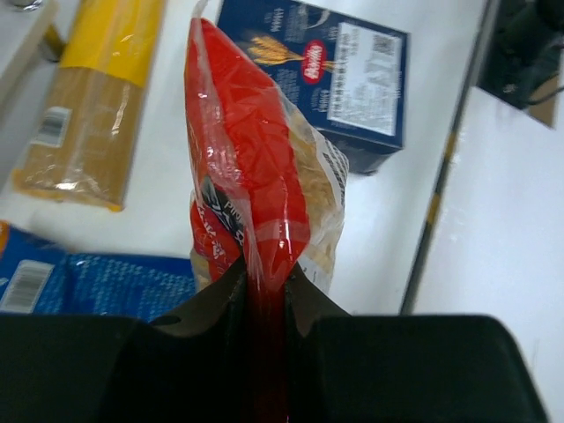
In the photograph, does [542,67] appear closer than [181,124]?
No

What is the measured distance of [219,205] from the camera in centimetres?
13.1

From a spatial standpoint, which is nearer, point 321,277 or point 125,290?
point 321,277

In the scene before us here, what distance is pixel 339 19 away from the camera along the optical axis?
1.151ft

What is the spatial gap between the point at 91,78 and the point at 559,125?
0.581 meters

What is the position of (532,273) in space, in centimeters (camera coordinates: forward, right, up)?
(39.9, 29.2, -6.9)

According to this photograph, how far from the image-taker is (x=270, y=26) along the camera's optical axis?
334 millimetres

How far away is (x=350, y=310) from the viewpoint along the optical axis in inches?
13.69

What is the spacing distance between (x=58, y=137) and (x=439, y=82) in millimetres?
445

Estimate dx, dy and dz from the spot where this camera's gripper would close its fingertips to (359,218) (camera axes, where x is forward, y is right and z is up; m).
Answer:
(0.227, 0.091, 0.012)

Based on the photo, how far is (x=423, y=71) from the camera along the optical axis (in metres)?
0.452

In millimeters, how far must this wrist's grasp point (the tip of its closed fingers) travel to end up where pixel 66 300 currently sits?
193

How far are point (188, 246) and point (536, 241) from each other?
15.91 inches

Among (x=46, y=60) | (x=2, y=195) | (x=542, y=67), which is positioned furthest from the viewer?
(x=542, y=67)

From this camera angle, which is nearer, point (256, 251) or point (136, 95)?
point (256, 251)

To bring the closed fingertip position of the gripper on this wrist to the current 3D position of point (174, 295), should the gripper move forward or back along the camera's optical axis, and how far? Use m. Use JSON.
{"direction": "forward", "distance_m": 0.141}

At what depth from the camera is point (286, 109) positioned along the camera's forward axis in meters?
0.136

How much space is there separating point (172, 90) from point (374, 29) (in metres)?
0.223

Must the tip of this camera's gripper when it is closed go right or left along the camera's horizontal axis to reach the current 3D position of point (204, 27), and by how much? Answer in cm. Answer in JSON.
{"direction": "left", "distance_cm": 2.4}

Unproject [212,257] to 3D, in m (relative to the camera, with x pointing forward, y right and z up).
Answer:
(0.147, -0.029, -0.018)

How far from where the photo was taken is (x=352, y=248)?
0.366 meters

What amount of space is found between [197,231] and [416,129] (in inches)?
14.13

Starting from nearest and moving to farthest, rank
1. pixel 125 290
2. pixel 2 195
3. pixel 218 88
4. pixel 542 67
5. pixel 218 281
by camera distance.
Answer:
pixel 218 281 → pixel 218 88 → pixel 125 290 → pixel 2 195 → pixel 542 67

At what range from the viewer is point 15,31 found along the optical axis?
0.284m

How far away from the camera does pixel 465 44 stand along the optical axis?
0.481 metres

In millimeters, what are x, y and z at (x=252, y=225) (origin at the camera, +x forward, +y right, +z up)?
(114, -10, -3)

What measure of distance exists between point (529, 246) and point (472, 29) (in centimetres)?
31.6
